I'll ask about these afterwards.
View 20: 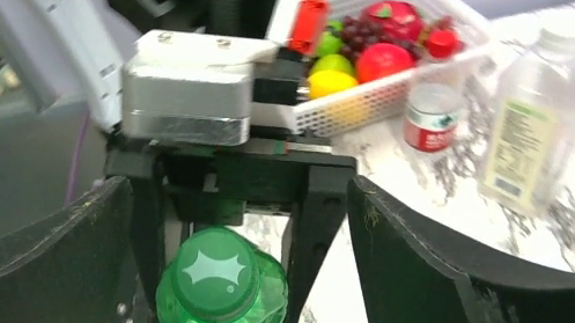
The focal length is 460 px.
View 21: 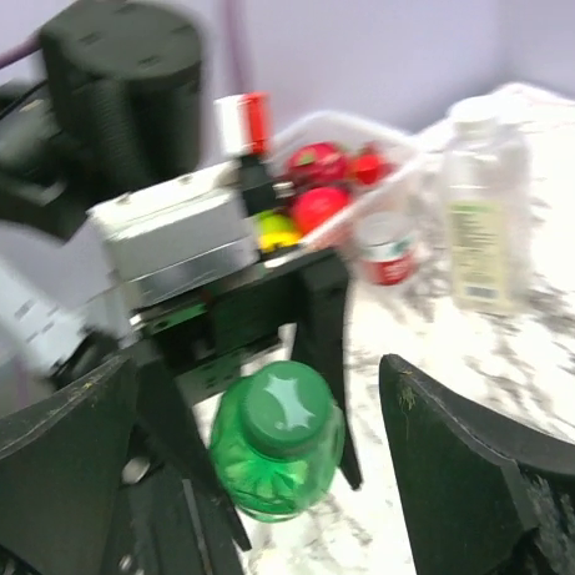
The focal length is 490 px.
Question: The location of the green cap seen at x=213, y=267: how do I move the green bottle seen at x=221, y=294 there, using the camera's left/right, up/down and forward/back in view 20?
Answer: 0.3 cm left / 0.8 cm up / 0.2 cm forward

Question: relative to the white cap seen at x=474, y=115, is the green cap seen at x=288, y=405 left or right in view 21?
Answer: left

